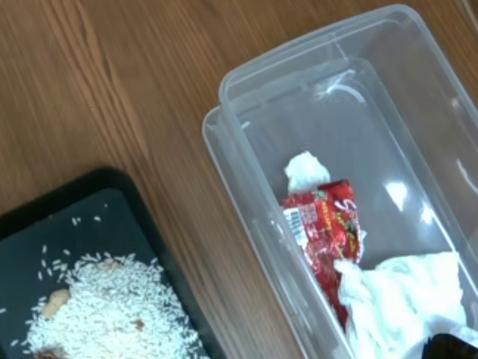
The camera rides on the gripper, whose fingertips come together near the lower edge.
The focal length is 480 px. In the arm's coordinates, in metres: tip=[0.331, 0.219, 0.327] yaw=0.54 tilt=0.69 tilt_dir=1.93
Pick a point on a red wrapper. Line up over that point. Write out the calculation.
Red wrapper: pixel (322, 209)
Where the gripper would land: (137, 305)
Offset right in the image ≈ 0.152 m
Offset up in the image ≈ 0.081 m
Image right, in the arm's axes = (cos(yaw), sin(yaw)) = (cos(0.54), sin(0.54)) = (0.858, 0.514)
Image up, in the arm's axes = (-sin(yaw), cos(yaw)) = (-0.514, 0.858)
Move = offset right * image right + offset up * image up = 0.152 * (0.858, 0.514) + 0.081 * (-0.514, 0.858) = (0.089, 0.148) m
Target = tip + move = (0.331, 0.219) + (0.089, 0.148) = (0.420, 0.367) m
Distance to move = sqrt(0.089^2 + 0.148^2) = 0.173 m
Already lined up (within 0.02 m)? 0.173 >= 0.02, so no
